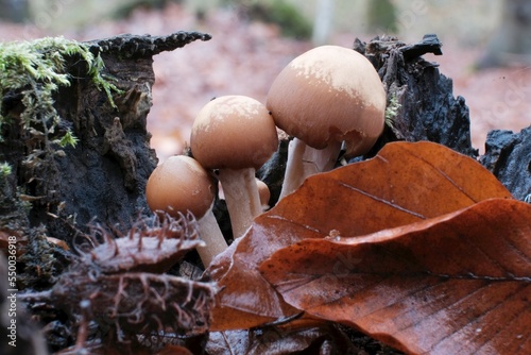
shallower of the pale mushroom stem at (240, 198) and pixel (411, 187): pixel (411, 187)
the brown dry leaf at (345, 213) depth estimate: 20.1 centimeters
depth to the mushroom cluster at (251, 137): 22.8 centimeters
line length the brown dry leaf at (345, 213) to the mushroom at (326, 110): 3.4 centimeters
